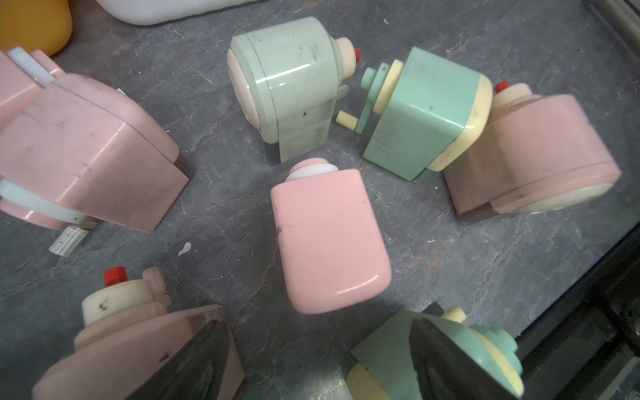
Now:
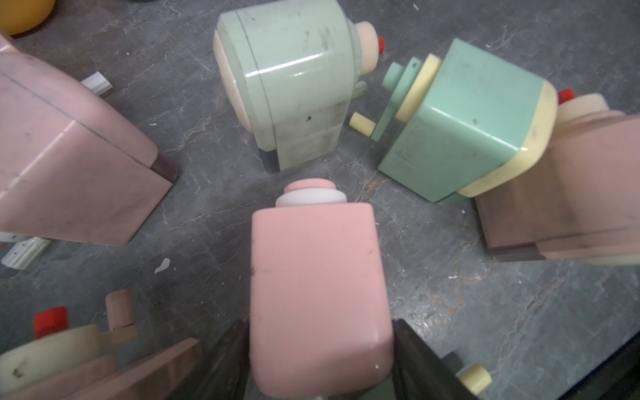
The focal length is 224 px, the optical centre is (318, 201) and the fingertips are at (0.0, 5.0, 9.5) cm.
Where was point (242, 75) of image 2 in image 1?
[253, 82]
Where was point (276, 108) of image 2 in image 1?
[280, 106]
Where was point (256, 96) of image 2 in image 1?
[264, 97]
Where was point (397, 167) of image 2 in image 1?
[378, 153]
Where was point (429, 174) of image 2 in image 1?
[403, 155]
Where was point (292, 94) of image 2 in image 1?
[291, 94]
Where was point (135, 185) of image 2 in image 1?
[162, 178]
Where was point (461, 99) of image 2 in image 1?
[420, 92]
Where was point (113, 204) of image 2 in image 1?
[146, 193]
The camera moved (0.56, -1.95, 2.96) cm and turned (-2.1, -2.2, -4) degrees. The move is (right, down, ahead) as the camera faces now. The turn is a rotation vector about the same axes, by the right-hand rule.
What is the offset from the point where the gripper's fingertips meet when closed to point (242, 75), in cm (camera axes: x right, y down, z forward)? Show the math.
Match in image 1: (253, 82)
Lens distortion: small
Corrected for the turn = (253, 82) rotated by (2.1, 2.2, 4) degrees = (270, 68)
Shift in x = 270 − 242 = 28 px
Pixels from centre = 270 − 318 = -48 px
Depth = (focal length × move right − pixels from centre × move ahead) / shift = (224 × 0.56 − (-48) × 2.96) / 28 = (125.44 − (-142.08)) / 28 = 267.52 / 28 = 9.6 cm
Right of the camera ≈ -3.2 cm
Down from the camera ≈ -5.0 cm
Offset = (right, down, depth) − fingertips = (-3.2, -5.0, 9.6) − (0.0, 5.0, 9.5) = (-3.2, -10.0, 0.1) cm
Between the fingers? no
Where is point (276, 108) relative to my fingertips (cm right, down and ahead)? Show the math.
Match in image 1: (280, 106)
Lens distortion: small
Corrected for the turn = (280, 106) rotated by (2.1, 2.2, 4) degrees = (295, 95)
Shift in x = 295 − 276 = 19 px
Pixels from centre = 295 − 318 = -23 px
Depth = (focal length × move right − pixels from centre × move ahead) / shift = (224 × 0.56 − (-23) × 2.96) / 19 = (125.44 − (-68.08)) / 19 = 193.52 / 19 = 10.2 cm
Right of the camera ≈ -1.9 cm
Down from the camera ≈ -4.0 cm
Offset = (right, down, depth) − fingertips = (-1.9, -4.0, 10.2) − (0.0, 5.0, 9.5) = (-1.9, -9.0, 0.7) cm
Between the fingers? no
